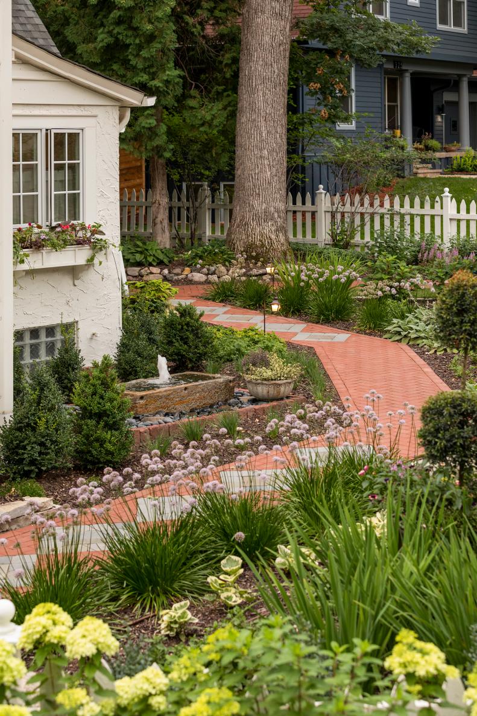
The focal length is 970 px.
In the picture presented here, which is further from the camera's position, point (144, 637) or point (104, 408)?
point (104, 408)

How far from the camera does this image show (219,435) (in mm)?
8617

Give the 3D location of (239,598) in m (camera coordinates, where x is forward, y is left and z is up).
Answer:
(4.75, -0.01, -1.17)

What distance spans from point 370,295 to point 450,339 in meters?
7.38

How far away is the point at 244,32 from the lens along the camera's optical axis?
1720cm

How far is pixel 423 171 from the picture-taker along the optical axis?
28.8 meters

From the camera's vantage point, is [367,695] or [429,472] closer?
[367,695]

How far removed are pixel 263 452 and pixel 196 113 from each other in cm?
1303

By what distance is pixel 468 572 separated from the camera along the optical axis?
13.1 feet

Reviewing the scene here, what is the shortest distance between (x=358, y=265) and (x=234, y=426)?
6.43m

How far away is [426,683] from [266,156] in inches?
586

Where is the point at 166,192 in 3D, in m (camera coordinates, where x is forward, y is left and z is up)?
(19.38, 1.44, 3.30)

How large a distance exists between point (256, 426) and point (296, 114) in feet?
42.5

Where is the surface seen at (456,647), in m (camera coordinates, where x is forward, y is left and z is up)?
(3.62, -0.81, -1.08)

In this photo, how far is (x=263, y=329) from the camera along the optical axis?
1270cm

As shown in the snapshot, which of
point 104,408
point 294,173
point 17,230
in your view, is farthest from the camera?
point 294,173

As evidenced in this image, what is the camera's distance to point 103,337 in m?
10.7

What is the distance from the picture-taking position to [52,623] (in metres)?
3.15

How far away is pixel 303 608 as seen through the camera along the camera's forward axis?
3.87 meters

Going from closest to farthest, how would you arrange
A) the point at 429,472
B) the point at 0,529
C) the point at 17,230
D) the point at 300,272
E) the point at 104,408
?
1. the point at 429,472
2. the point at 0,529
3. the point at 104,408
4. the point at 17,230
5. the point at 300,272

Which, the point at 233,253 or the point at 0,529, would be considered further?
the point at 233,253

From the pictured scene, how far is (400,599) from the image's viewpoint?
3.84 metres

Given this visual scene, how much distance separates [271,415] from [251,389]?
2.48 feet
